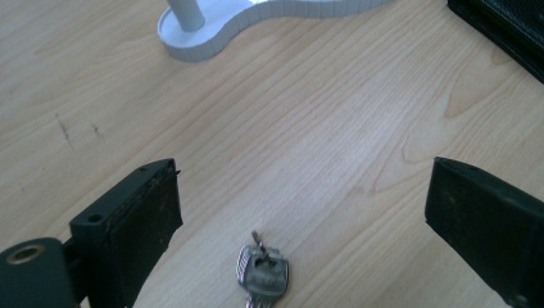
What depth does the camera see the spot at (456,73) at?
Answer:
0.190 m from the camera.
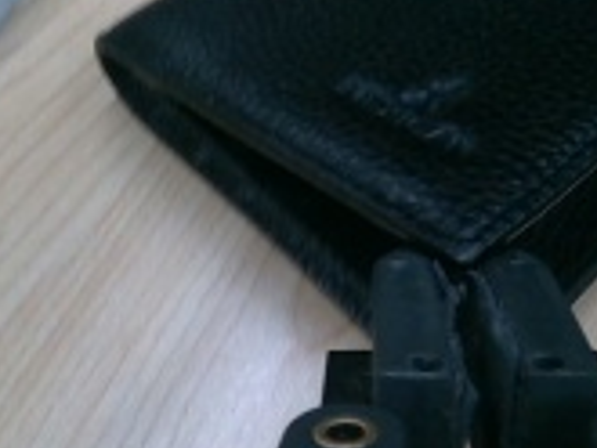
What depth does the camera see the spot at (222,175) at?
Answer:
0.146 m from the camera.
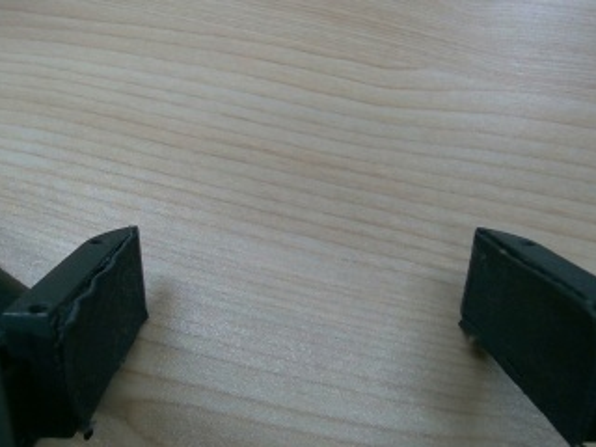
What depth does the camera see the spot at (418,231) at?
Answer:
0.114 m from the camera.
